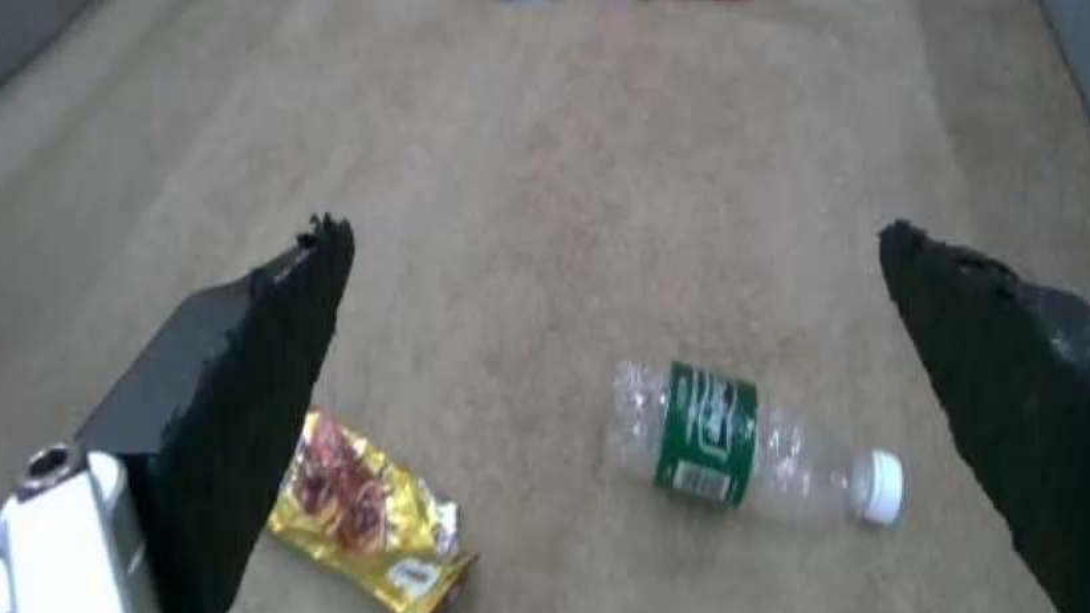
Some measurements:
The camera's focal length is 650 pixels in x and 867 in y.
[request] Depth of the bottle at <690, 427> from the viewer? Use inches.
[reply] Close to 14.9 in.
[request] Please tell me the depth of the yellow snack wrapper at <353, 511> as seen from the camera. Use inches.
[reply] 17.1 in or so.
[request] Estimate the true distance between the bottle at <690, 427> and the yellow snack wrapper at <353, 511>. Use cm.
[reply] Approximately 23.0 cm.
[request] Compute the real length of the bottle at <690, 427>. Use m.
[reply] 0.178 m or so.
